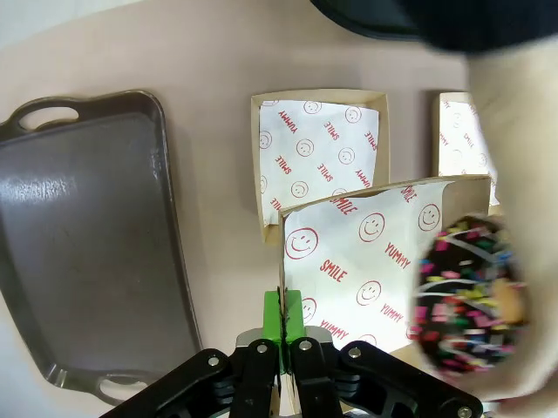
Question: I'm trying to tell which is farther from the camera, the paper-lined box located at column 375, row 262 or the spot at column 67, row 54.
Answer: spot at column 67, row 54

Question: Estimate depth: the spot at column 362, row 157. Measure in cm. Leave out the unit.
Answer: 32.2

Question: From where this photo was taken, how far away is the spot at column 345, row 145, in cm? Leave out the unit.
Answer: 31.7

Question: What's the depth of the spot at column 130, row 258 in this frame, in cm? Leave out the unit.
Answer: 32.6

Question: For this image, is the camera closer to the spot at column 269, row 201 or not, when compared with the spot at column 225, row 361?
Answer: Nope

